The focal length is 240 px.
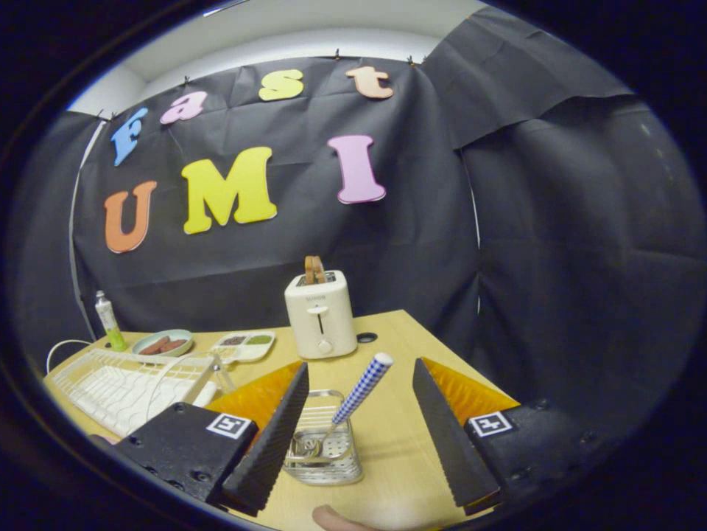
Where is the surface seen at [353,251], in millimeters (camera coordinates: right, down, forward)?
(1, -54, 775)

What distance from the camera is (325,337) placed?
423 mm

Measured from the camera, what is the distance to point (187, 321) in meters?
0.669

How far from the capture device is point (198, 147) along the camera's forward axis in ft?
2.056

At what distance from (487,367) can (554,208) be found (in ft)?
2.398

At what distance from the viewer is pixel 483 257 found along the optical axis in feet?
2.568

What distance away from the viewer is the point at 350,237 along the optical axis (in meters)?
0.770

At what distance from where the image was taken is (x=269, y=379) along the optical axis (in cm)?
11.6

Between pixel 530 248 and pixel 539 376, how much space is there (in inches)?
18.25

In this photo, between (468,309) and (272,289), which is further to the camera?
(468,309)

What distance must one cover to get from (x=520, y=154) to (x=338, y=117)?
64.7 centimetres

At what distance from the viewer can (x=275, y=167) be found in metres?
0.703

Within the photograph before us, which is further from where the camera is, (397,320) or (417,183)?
(417,183)

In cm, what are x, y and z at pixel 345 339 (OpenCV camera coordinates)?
(-1.6, 16.1, 43.3)

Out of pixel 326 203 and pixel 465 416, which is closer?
pixel 465 416

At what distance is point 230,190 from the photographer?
2.225 feet

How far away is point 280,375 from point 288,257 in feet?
2.108
